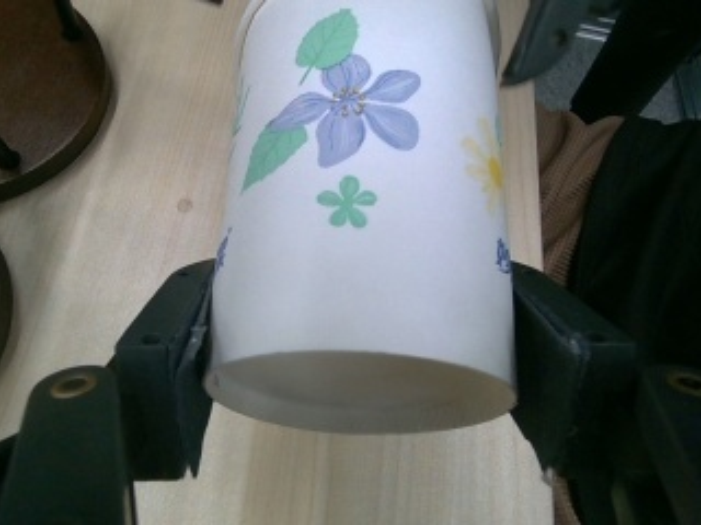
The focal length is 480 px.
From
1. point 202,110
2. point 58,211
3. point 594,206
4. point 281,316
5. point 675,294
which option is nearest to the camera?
point 281,316

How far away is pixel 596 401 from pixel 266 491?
0.399 feet

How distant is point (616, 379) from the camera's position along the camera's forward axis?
0.064 m

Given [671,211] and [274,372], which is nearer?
[274,372]

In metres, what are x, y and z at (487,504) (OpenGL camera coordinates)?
(0.046, -0.083, -0.167)

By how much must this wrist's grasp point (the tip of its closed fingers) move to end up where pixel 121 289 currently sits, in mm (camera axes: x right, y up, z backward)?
(-83, -3, -53)

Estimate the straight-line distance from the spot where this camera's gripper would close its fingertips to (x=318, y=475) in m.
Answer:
0.079

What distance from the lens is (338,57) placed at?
7.4cm

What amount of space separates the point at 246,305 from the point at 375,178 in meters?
0.025

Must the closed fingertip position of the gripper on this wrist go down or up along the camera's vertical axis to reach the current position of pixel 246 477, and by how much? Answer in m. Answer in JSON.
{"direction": "down", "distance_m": 0.064}

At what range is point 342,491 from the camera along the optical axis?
15.9 cm

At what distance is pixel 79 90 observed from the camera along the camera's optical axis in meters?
0.181

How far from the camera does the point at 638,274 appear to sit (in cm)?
26.9

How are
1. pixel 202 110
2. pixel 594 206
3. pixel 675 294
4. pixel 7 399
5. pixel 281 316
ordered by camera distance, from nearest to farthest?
pixel 281 316
pixel 7 399
pixel 202 110
pixel 675 294
pixel 594 206

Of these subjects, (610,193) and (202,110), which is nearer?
(202,110)

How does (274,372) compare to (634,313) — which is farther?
(634,313)

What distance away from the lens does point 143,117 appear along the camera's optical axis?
0.194 metres

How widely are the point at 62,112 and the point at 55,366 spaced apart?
98 mm

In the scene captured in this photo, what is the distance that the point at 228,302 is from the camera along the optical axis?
0.066 metres

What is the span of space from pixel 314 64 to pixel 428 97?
19mm

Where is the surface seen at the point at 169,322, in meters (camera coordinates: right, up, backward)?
(-0.026, -0.009, -0.067)

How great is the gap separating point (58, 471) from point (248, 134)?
5.5 cm

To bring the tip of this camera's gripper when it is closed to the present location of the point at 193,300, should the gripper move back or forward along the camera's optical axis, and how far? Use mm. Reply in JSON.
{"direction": "back", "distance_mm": 41}

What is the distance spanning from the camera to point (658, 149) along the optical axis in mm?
301

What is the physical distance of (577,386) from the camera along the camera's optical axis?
64 mm

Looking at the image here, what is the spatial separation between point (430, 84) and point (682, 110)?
1498 mm

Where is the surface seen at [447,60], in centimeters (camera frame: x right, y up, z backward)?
(1.5, 3.3, -7.8)
